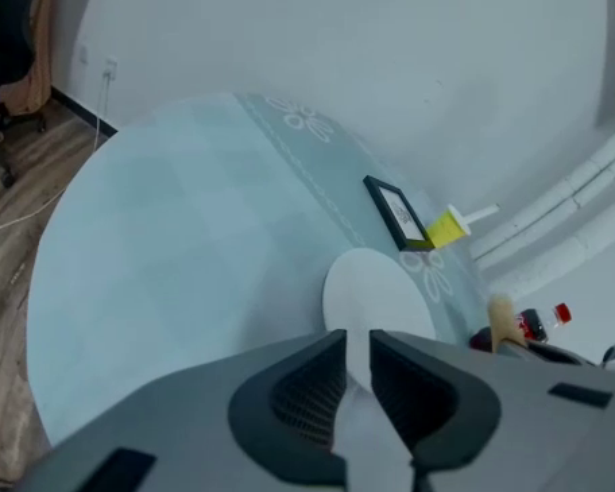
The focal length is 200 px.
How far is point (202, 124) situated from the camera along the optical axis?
21.0 centimetres

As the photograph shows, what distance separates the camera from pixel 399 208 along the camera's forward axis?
0.350m

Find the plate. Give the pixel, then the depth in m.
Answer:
[376,293], 0.202 m

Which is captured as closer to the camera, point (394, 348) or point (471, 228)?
point (394, 348)

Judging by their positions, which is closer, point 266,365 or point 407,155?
point 266,365

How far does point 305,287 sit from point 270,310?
1.45 inches

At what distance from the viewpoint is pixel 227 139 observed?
0.719 feet

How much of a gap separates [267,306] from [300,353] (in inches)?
2.67

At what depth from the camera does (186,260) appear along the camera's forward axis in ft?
0.441

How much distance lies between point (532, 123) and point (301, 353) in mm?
1041

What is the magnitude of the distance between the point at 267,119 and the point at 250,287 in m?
0.270

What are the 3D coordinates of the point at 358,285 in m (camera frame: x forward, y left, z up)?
(0.194, -0.048, -0.039)

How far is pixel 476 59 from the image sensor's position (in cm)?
35.1

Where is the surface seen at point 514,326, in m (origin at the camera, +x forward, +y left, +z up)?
(0.150, -0.228, -0.100)

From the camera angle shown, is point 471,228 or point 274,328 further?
point 471,228

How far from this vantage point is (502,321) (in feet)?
0.530

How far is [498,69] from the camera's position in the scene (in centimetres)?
33.9

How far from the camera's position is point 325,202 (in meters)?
0.251
